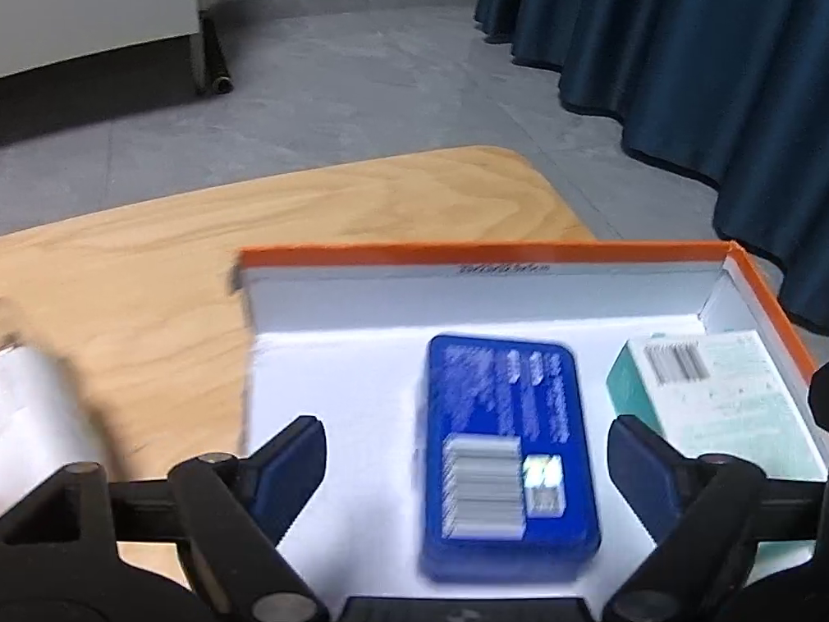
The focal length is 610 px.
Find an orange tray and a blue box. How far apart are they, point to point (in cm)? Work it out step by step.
Orange tray: pixel (495, 252), depth ≈ 24.8 cm
Blue box: pixel (509, 452), depth ≈ 19.5 cm
Gap across the image ≈ 6.8 cm
Depth gap = 24.8 − 19.5 = 5.3 cm
Distance = √(gap across the image² + depth gap²) = √(6.8² + 5.3²) = 8.6 cm
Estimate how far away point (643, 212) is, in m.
1.04
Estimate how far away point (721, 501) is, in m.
0.09
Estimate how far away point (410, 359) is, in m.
0.26
